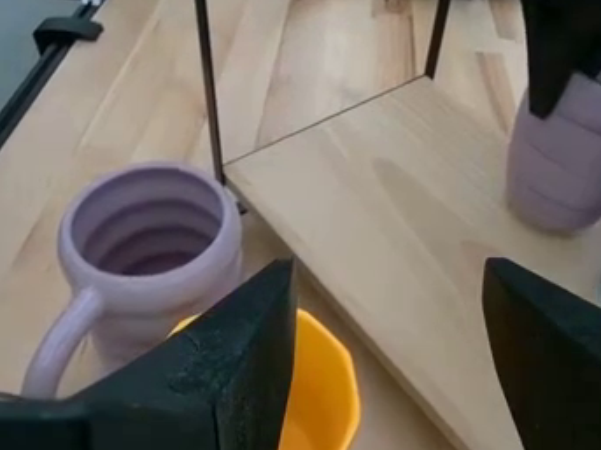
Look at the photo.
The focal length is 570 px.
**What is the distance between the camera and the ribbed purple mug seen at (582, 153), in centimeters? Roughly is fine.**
Approximately 30 centimetres

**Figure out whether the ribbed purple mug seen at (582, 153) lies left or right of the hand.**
Right

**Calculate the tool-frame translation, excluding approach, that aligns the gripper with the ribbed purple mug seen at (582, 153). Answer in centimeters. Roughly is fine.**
Right: 12 centimetres and down: 4 centimetres

